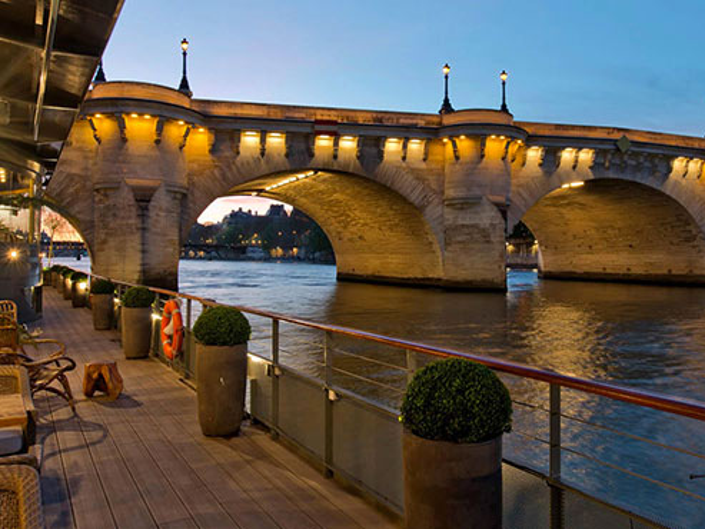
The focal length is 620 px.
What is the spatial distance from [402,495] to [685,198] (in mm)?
44793

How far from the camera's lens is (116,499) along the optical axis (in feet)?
17.0

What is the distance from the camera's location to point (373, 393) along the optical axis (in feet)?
38.7

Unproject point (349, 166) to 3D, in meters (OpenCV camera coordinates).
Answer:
(-0.08, -5.63, 36.03)

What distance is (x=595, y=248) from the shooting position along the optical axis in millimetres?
53794

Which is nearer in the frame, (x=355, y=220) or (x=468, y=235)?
(x=468, y=235)

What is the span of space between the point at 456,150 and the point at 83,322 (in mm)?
23973

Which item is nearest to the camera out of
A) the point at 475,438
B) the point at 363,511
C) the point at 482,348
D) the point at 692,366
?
the point at 475,438

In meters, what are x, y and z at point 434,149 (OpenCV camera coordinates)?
(4.98, -6.95, 37.31)

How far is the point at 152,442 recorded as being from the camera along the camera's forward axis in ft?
21.9

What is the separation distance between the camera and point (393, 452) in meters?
4.51

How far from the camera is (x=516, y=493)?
3742 mm

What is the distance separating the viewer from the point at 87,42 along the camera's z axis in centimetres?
905

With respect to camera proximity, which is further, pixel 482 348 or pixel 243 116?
pixel 243 116

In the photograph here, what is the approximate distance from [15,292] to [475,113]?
2644cm

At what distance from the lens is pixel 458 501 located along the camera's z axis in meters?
3.31

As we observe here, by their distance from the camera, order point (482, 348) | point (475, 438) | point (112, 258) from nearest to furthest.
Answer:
point (475, 438) < point (482, 348) < point (112, 258)

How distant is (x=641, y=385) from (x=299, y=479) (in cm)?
996

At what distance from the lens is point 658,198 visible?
4290cm

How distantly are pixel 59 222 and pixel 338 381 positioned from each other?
4944 centimetres

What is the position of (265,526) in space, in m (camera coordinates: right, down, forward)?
(-0.62, 1.89, 4.58)

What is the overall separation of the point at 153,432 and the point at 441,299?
28163 mm
